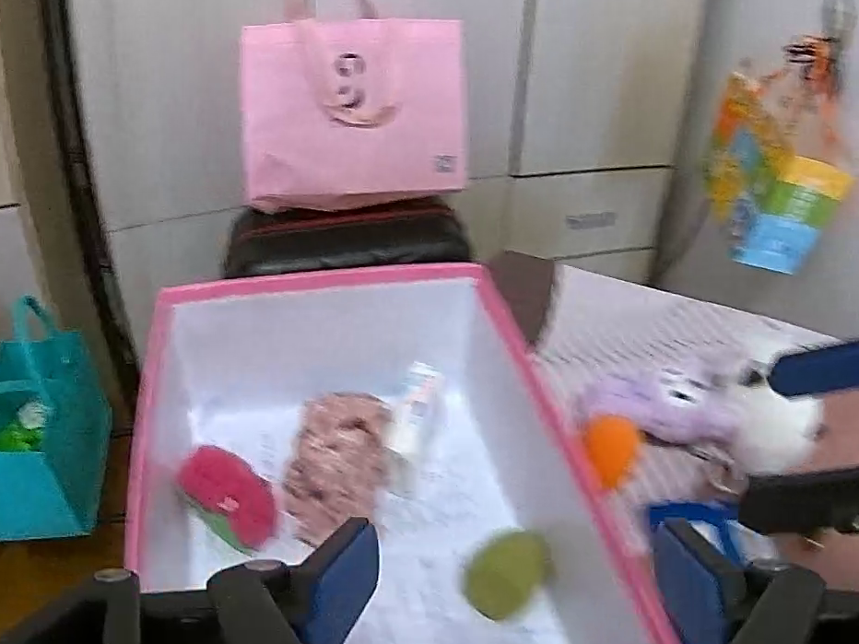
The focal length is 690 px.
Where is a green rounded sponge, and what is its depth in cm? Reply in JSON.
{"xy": [510, 569], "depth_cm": 35.5}
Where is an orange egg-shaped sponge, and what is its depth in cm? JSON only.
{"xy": [612, 440], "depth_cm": 43.8}
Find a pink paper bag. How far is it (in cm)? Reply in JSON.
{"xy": [356, 108], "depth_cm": 88.1}
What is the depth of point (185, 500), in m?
0.368
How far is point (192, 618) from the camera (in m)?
0.088
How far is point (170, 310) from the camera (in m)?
0.385
